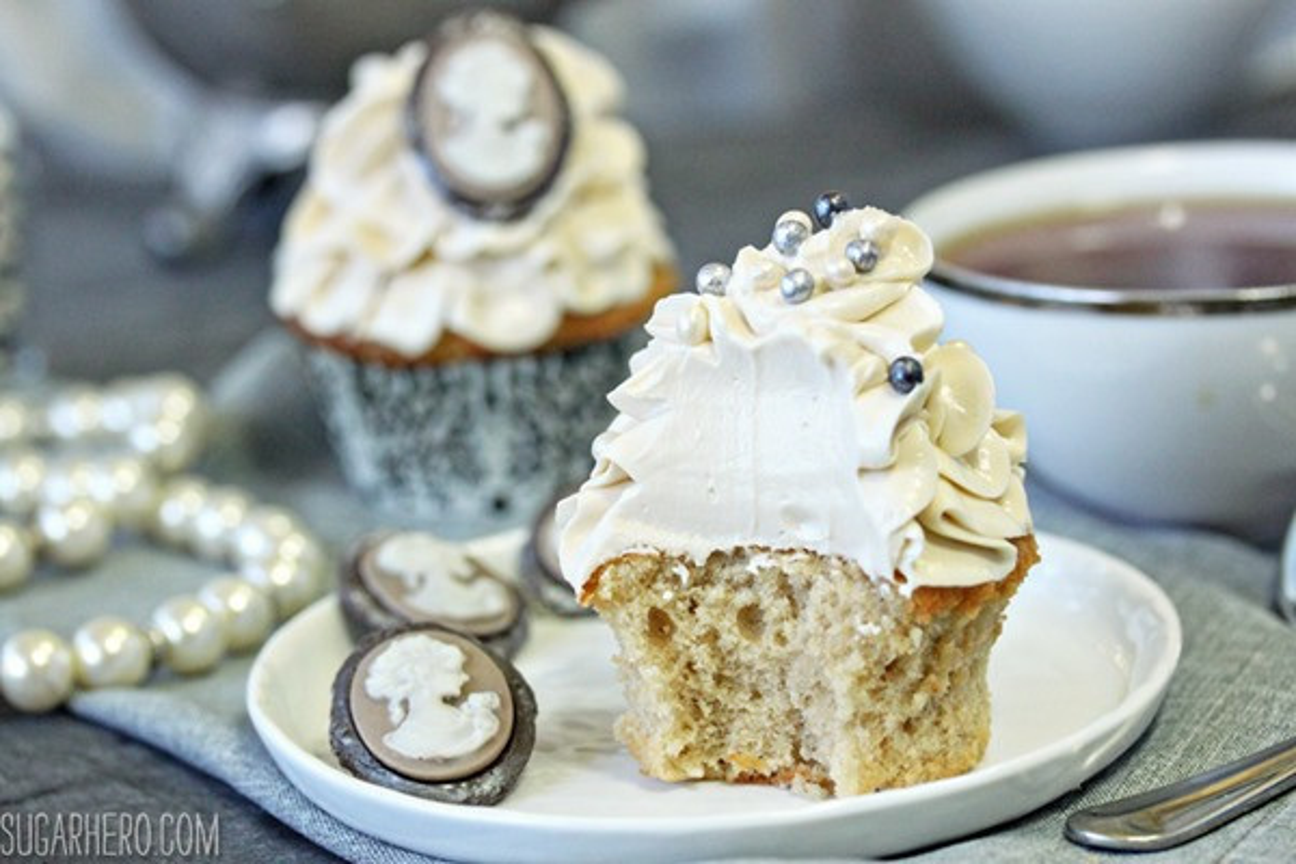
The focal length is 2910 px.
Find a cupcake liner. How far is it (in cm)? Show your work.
Position in the image: (467, 430)
Edges: (333, 443), (610, 417)
Apparent span = sqrt((610 - 333)**2 + (443 - 417)**2) = 278 px
True span ~ 5.2 cm
Distance from the camera = focal length * true span / apparent span = 2910 * 5.2 / 278 = 54.4 cm
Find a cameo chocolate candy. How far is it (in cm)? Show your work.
Position in the image: (489, 115)
Edges: (471, 14), (506, 219)
Apparent span = sqrt((506 - 471)**2 + (219 - 14)**2) = 208 px
True span ~ 3.8 cm
Distance from the camera = focal length * true span / apparent span = 2910 * 3.8 / 208 = 53.2 cm
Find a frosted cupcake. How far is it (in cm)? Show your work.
Position in the image: (804, 519)
Edges: (791, 783), (826, 195)
Apparent span = sqrt((826 - 791)**2 + (783 - 195)**2) = 589 px
True span ~ 8.3 cm
Distance from the camera = focal length * true span / apparent span = 2910 * 8.3 / 589 = 41.0 cm
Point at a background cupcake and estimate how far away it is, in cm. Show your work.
Position in the image: (471, 268)
Edges: (441, 528), (497, 18)
Apparent span = sqrt((497 - 441)**2 + (528 - 18)**2) = 513 px
True span ~ 9.5 cm
Distance from the camera = focal length * true span / apparent span = 2910 * 9.5 / 513 = 53.9 cm
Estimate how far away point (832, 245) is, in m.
0.414
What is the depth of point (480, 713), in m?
0.420
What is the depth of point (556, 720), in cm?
44.2
